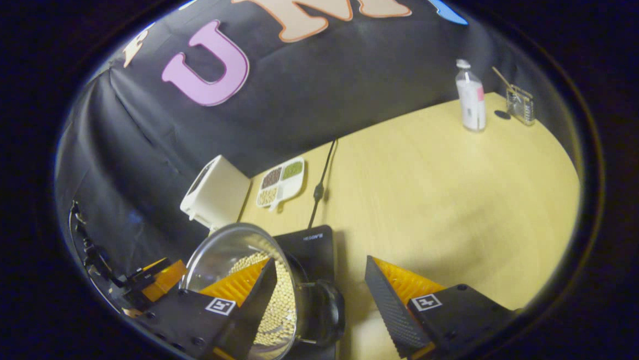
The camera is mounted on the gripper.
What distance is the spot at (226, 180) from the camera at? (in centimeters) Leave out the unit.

47.8

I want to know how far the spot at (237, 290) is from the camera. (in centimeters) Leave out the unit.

7.9

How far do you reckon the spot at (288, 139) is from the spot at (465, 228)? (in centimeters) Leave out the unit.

49.2

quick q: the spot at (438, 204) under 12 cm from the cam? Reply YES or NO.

NO

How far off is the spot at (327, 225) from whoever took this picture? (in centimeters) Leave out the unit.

26.7

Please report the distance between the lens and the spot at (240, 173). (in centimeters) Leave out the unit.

54.4

